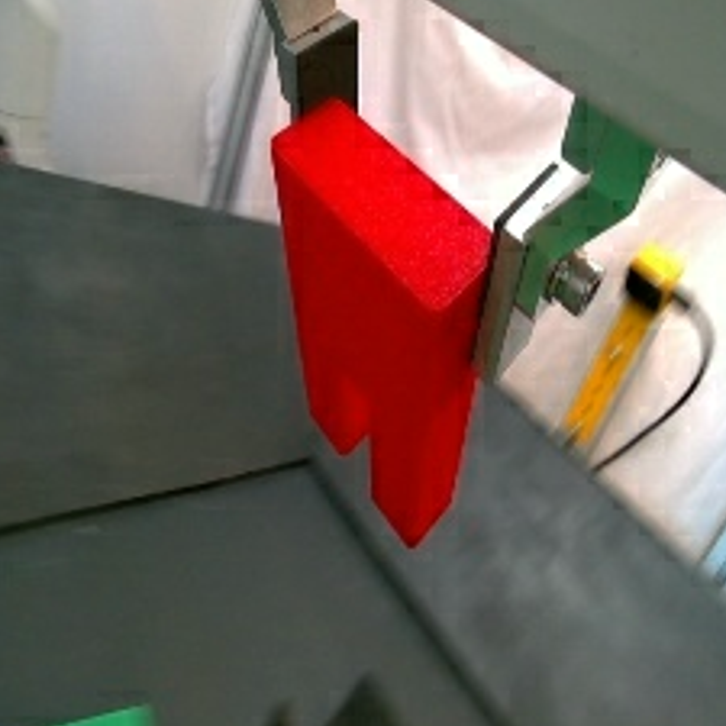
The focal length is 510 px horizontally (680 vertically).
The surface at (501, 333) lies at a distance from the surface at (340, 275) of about 44 mm.
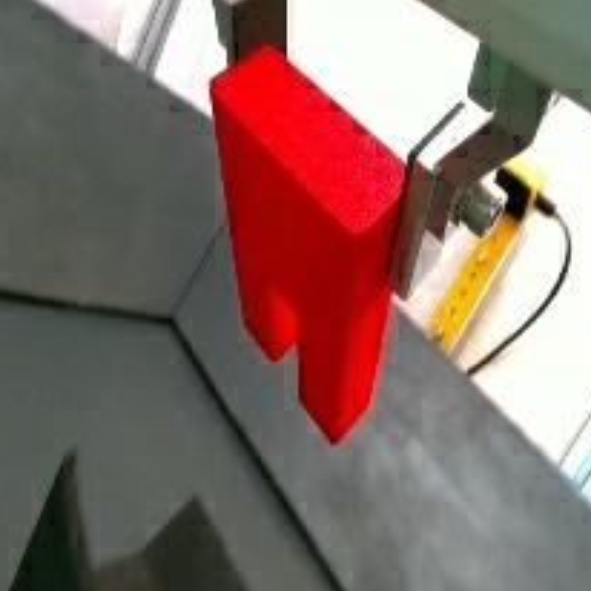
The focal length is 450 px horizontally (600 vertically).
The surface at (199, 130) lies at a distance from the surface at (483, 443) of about 410 mm.
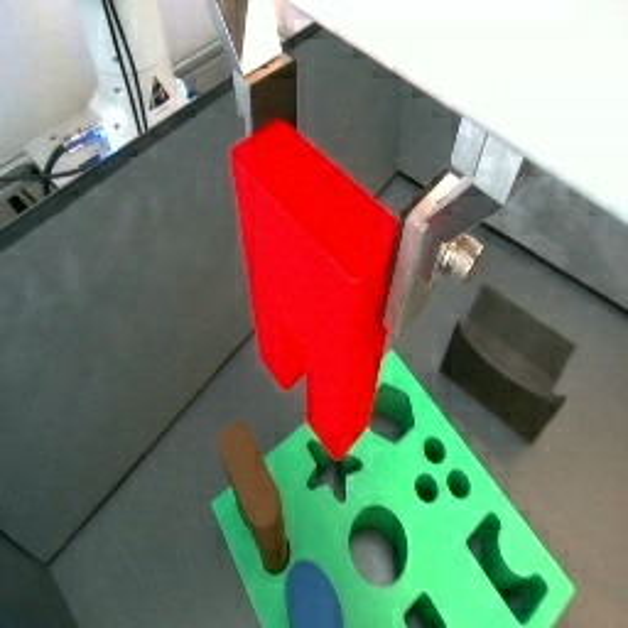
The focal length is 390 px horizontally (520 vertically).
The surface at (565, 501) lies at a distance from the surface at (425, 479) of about 164 mm.
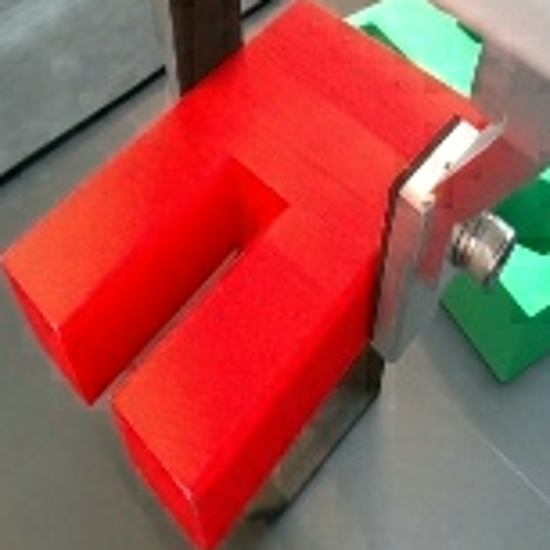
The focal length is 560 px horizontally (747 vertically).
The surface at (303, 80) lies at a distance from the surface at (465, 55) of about 292 mm.
